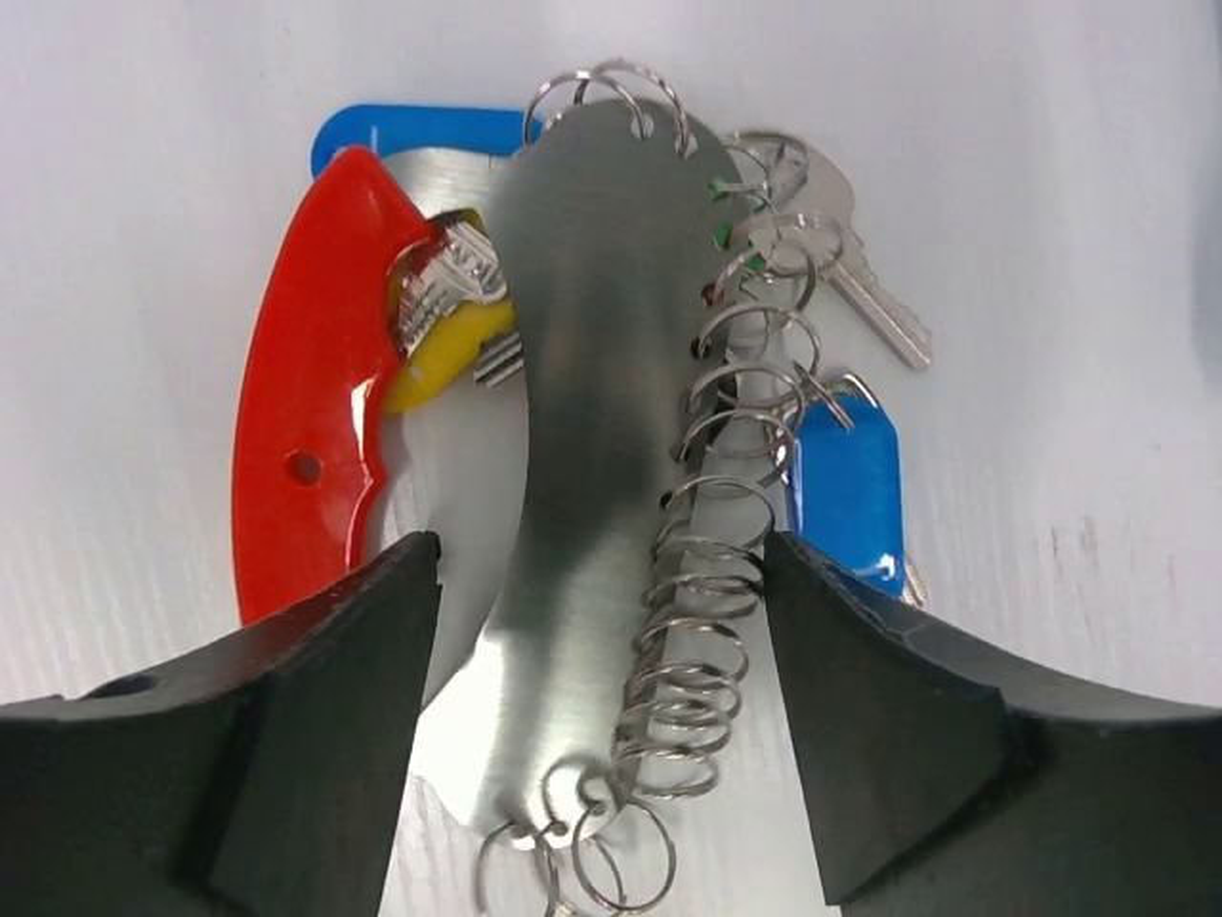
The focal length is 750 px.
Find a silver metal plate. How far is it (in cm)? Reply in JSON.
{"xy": [600, 220], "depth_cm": 14.2}
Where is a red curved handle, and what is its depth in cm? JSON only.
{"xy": [325, 362], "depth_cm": 14.3}
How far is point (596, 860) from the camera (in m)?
0.165
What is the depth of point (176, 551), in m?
0.153
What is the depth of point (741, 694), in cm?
16.2
